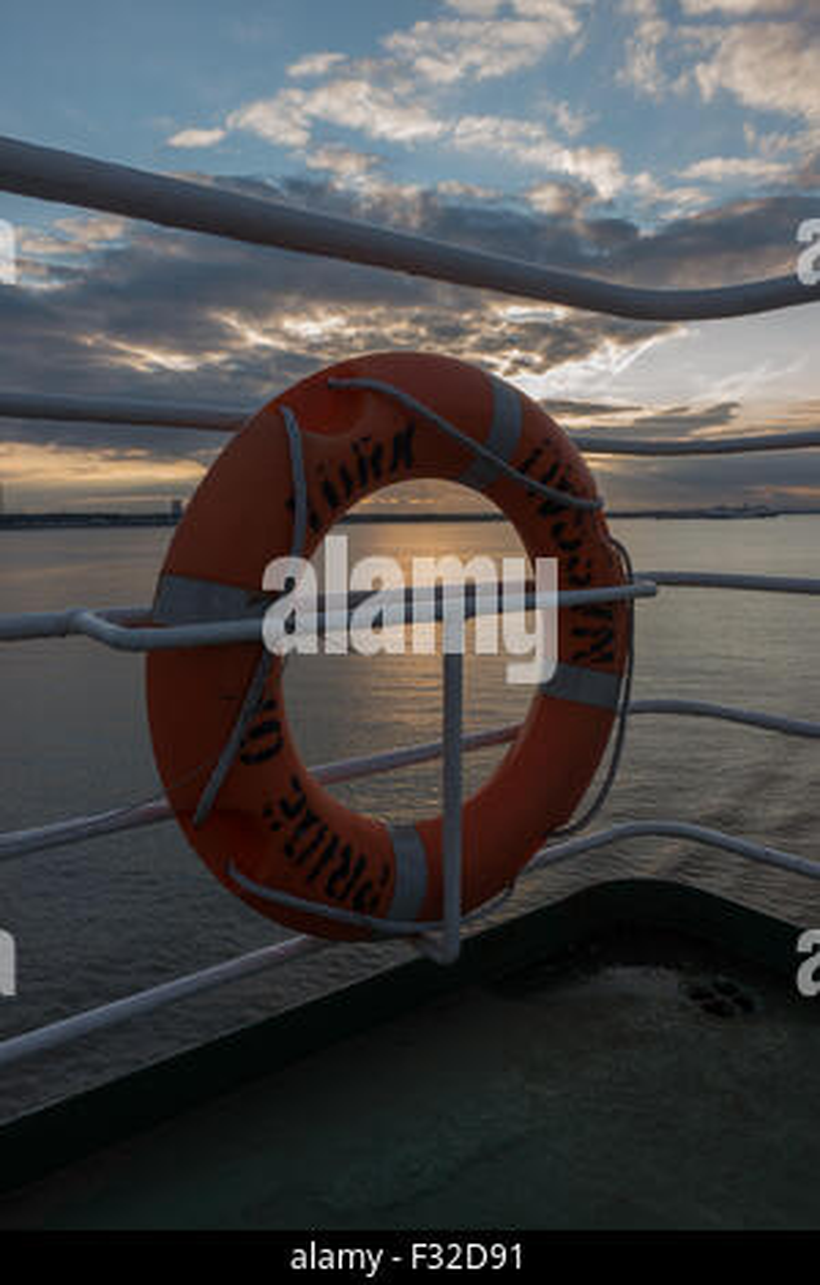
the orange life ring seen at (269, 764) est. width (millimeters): 723
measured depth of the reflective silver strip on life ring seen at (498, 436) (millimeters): 1586
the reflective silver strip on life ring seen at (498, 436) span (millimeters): 143
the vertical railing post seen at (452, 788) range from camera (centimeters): 140.4
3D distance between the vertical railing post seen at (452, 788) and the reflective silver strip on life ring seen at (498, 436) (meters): 0.485
